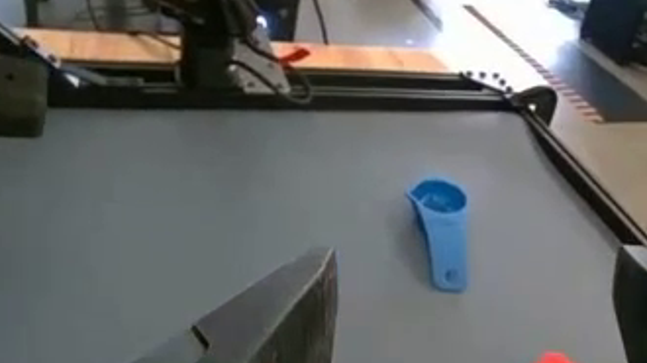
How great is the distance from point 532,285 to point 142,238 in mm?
324

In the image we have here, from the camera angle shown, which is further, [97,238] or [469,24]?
[469,24]

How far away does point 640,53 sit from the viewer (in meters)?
3.683

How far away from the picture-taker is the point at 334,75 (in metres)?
0.833

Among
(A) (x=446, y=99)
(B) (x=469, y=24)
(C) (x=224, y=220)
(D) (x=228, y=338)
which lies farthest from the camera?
(B) (x=469, y=24)

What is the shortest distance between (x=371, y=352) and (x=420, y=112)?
41.0 cm

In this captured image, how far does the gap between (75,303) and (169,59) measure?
402 mm

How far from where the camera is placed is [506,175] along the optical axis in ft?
2.257

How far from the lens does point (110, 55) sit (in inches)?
31.57

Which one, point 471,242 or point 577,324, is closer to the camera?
point 577,324

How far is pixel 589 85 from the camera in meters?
3.364

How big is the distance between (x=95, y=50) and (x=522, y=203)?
53.2 centimetres

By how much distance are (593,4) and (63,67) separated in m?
3.854

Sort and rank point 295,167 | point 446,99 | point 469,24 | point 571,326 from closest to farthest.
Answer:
1. point 571,326
2. point 295,167
3. point 446,99
4. point 469,24

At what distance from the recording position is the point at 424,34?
143.04 inches

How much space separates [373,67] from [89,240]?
471 millimetres

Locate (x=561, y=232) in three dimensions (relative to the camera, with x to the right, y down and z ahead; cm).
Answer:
(23.5, 5.1, 60.8)

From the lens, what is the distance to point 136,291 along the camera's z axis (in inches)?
19.33

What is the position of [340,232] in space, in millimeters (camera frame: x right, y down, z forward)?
(17, 45, 575)

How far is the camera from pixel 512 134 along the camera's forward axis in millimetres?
774

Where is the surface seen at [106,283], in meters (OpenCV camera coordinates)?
(-0.153, 0.074, 0.495)

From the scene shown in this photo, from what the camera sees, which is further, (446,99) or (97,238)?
(446,99)

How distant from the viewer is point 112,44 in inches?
32.77
